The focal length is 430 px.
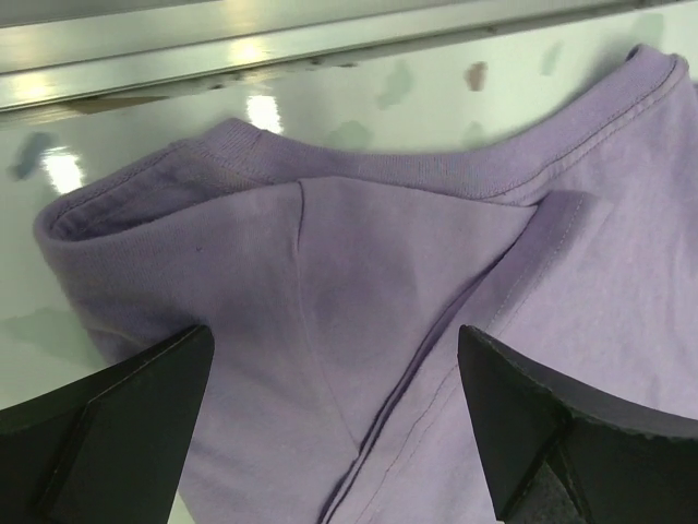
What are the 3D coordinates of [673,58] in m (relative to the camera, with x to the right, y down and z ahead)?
(0.139, -0.091, 0.185)

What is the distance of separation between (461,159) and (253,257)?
8.8 cm

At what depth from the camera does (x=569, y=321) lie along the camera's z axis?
207 millimetres

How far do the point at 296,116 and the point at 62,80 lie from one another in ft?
0.23

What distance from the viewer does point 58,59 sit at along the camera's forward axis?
0.405 ft

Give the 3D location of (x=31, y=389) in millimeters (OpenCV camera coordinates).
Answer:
(-105, 40, 136)

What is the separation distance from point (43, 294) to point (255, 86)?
0.307 ft

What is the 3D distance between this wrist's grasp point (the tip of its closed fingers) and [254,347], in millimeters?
29

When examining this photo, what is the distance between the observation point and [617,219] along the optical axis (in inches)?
7.88

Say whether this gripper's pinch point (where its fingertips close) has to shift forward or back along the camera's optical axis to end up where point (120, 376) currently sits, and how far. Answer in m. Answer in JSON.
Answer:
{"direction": "back", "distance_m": 0.050}

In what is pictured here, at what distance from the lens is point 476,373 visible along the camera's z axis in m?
0.13

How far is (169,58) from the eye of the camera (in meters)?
0.13

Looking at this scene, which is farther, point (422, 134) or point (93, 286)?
point (422, 134)

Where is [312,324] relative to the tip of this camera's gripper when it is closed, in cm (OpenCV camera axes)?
(-0.8, -0.2, 1.1)

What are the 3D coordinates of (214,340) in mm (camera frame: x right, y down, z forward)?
(-49, 26, 147)

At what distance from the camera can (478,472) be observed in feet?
0.69

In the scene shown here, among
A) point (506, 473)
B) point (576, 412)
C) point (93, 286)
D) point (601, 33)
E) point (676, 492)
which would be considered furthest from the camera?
point (601, 33)

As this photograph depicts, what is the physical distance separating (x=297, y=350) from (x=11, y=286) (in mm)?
92

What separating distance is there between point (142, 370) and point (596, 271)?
0.650ft

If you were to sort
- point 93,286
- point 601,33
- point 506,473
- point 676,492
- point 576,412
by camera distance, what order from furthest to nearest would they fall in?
point 601,33, point 93,286, point 506,473, point 576,412, point 676,492

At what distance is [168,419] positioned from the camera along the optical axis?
0.372 ft

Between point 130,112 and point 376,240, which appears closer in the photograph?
point 130,112

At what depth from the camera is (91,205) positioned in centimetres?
12.7

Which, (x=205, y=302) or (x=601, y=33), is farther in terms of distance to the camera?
(x=601, y=33)

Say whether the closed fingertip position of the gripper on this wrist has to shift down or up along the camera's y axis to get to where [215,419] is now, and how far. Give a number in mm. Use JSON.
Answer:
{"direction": "down", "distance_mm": 32}

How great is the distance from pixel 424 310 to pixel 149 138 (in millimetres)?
118

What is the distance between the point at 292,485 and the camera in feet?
0.57
